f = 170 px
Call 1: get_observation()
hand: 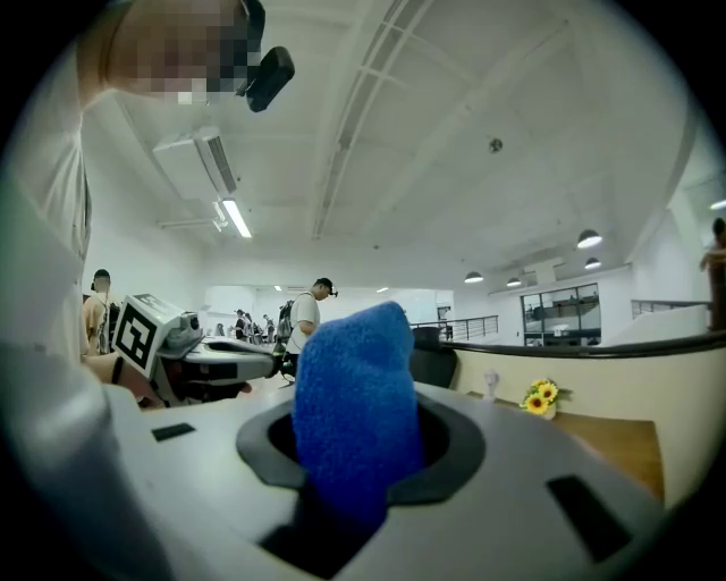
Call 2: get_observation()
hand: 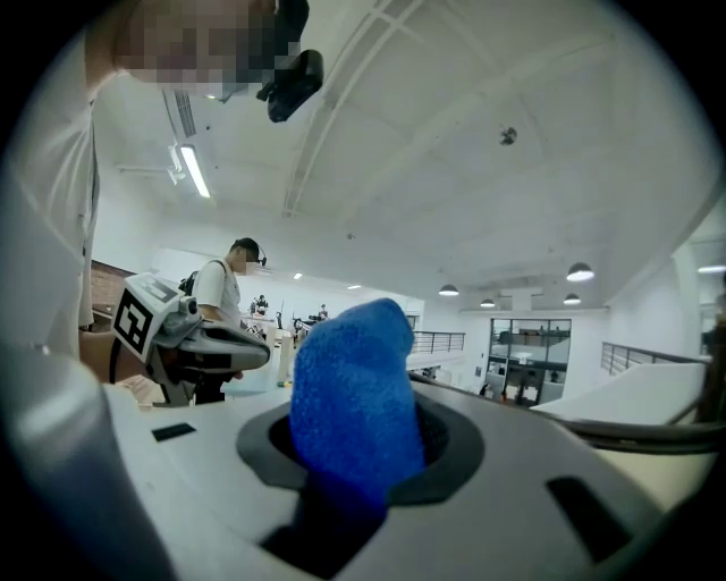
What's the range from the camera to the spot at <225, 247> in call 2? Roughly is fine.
Maybe 3.0 meters.
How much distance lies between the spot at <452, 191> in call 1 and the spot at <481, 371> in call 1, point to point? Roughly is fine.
Just about 3.2 meters.
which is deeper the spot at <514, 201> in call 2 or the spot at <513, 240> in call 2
That would be the spot at <513, 240> in call 2.
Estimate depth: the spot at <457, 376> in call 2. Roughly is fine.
Estimated at 5.7 meters.
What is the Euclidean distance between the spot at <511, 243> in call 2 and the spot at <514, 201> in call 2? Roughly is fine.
Straight line: 1.4 meters.
